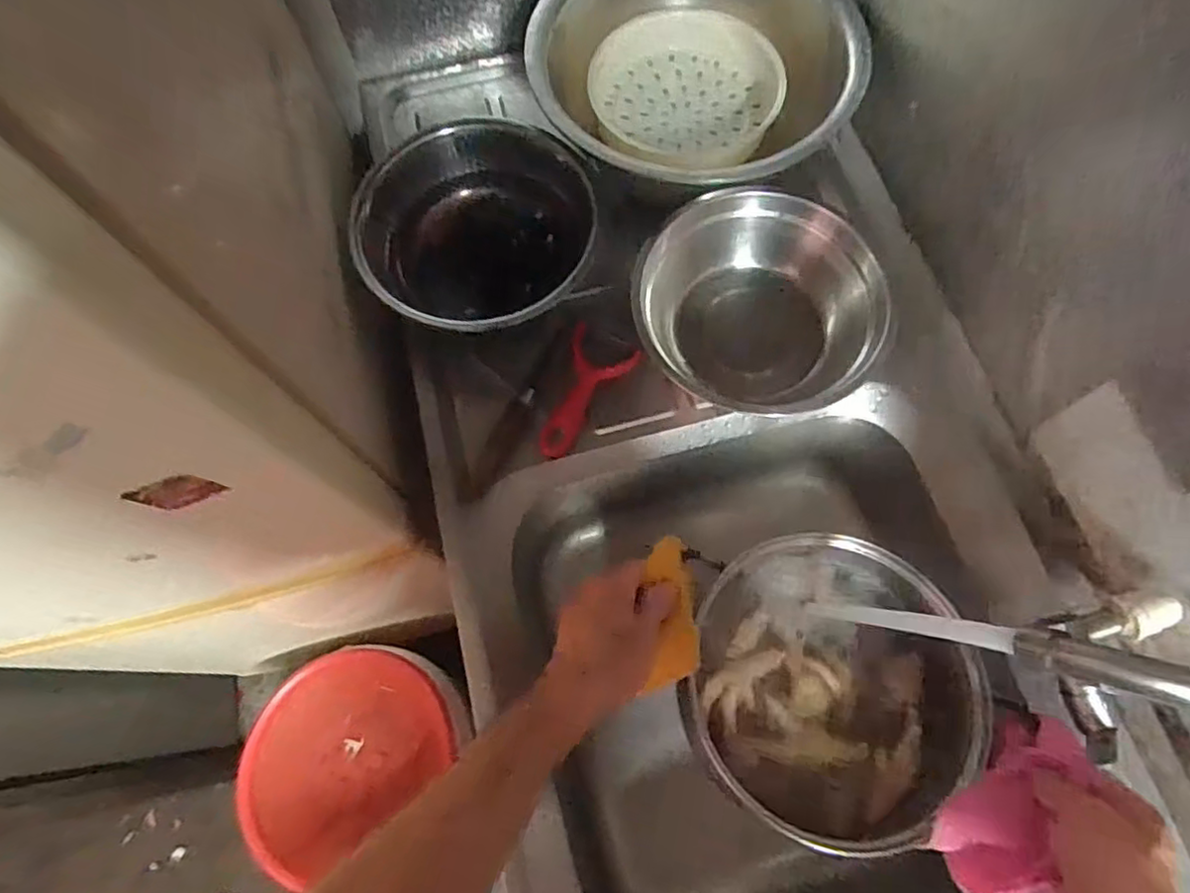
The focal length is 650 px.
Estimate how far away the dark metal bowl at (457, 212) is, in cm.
63.2
